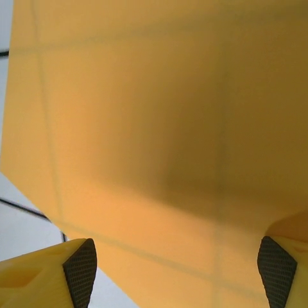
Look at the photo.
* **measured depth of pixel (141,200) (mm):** 118
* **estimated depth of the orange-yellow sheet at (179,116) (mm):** 97
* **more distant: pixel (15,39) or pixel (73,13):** pixel (15,39)
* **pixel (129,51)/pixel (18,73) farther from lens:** pixel (18,73)
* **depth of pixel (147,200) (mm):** 116
